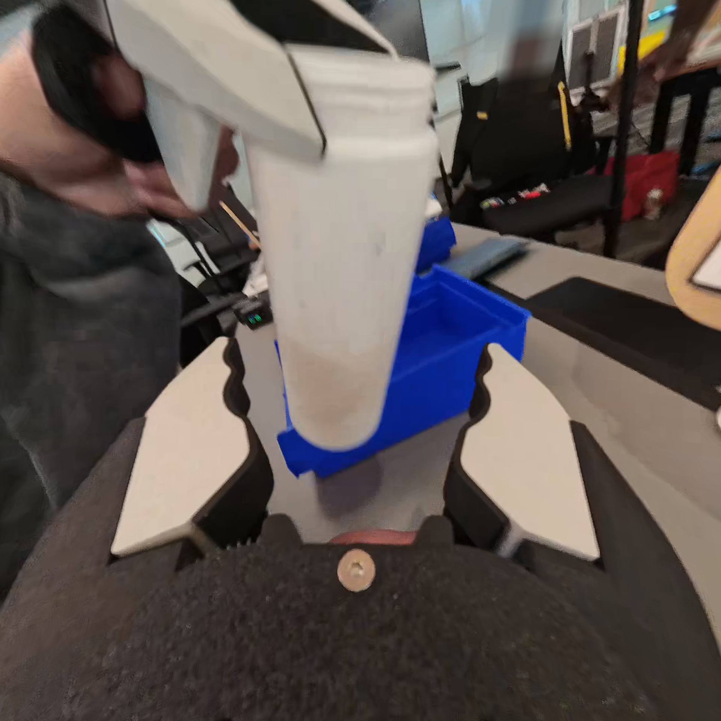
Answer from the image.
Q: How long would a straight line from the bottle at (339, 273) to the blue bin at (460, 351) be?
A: Measured in 3D, the distance from the bottle at (339, 273) to the blue bin at (460, 351) is 8.4in.
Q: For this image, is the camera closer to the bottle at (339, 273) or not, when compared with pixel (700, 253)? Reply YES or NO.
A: YES
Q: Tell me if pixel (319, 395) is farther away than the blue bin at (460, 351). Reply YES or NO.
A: NO
